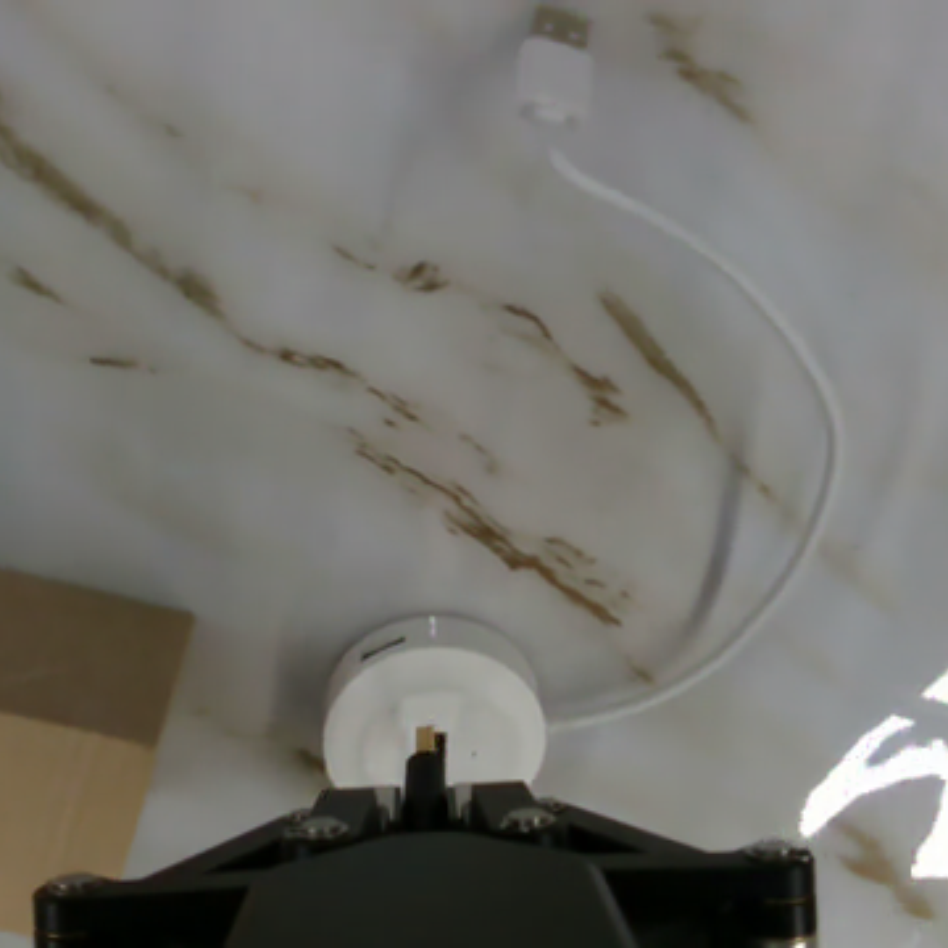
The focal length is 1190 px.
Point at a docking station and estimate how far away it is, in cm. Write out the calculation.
Location: (427, 699)
Endpoints: (328, 703), (539, 695)
Size in pixels = √((539 - 328)² + (703 - 695)²) = 211 px
Actual size ≈ 5.5 cm
Depth = focal length × actual size / size in pixels = 1190 × 5.5 / 211 = 31.0 cm
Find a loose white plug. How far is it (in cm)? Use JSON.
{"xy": [559, 61], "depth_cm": 25.8}
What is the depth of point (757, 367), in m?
0.296
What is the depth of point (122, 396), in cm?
29.0
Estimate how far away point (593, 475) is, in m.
0.306
